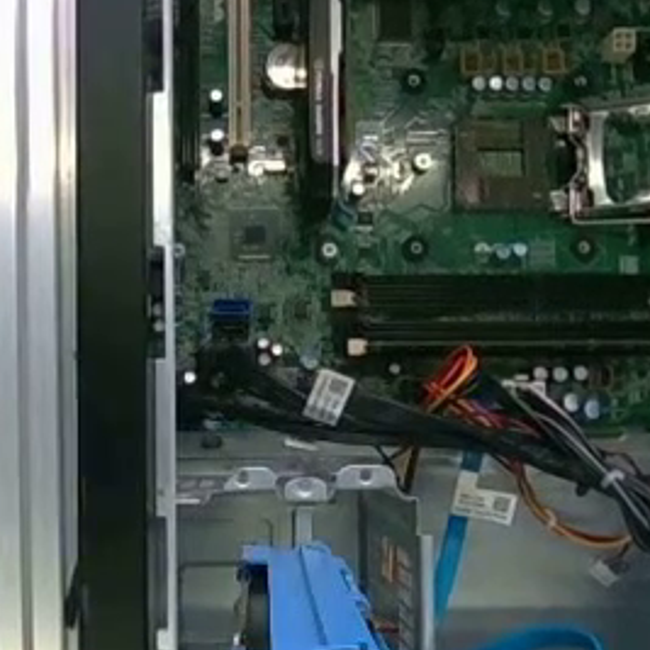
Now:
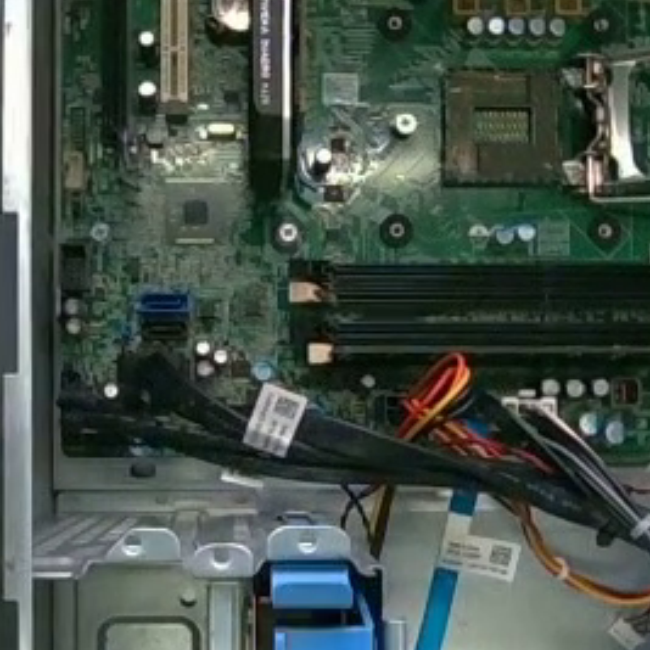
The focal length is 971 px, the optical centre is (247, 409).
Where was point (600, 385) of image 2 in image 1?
[580, 371]
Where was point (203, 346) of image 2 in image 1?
[263, 342]
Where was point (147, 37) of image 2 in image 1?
[216, 94]
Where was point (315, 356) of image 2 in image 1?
[353, 349]
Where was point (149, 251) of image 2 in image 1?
[217, 266]
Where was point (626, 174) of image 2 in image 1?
[601, 201]
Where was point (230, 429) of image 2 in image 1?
[292, 404]
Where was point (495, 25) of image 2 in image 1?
[495, 82]
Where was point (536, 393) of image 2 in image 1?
[529, 377]
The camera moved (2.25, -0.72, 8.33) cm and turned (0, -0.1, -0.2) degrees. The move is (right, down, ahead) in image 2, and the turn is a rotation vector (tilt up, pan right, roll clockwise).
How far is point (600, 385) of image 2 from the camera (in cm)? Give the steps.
Match in image 1: (580, 371)
Lens distortion: small
With the camera's turn undone = (580, 371) rotated by (0, 0.1, 0.2) degrees = (582, 372)
Shift in x = 582 − 600 = -18 px
Pixels from centre = 582 − 247 = 335 px
Depth = (focal length × move right − pixels from centre × move ahead) ÷ shift = (971 × 2.25 − 335 × 8.33) ÷ (-18) = (2184.75 − 2790.55) ÷ (-18) = -605.8 ÷ (-18) = 33.7 cm
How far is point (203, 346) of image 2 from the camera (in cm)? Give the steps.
Match in image 1: (263, 342)
Lens distortion: small
With the camera's turn undone = (263, 342) rotated by (0, 0.1, 0.2) degrees = (265, 342)
Shift in x = 265 − 203 = 62 px
Pixels from centre = 265 − 247 = 18 px
Depth = (focal length × move right − pixels from centre × move ahead) ÷ shift = (971 × 2.25 − 18 × 8.33) ÷ 62 = (2184.75 − 149.94) ÷ 62 = 2034.81 ÷ 62 = 32.8 cm
